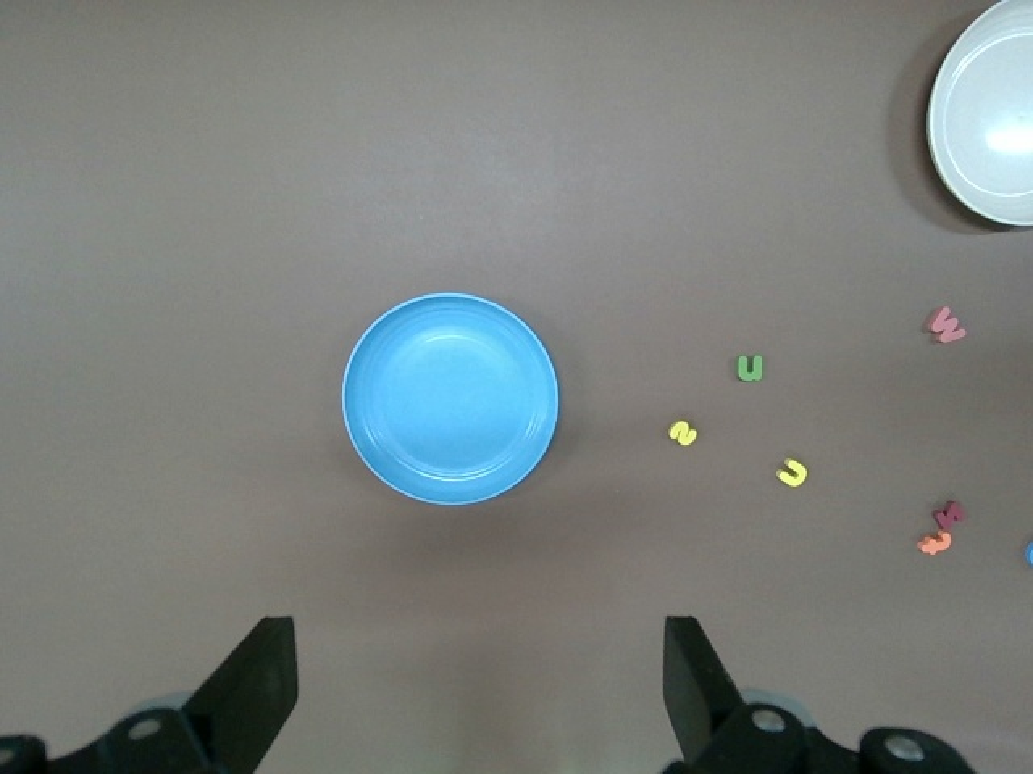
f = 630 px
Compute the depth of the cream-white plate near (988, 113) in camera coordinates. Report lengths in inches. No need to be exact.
Approximately 22 in.
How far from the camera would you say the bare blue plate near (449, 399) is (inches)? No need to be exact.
Approximately 23 in.
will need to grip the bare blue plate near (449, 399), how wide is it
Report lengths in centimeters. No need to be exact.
Approximately 20 cm.
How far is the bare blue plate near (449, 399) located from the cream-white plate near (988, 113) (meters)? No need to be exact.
Approximately 0.55 m.
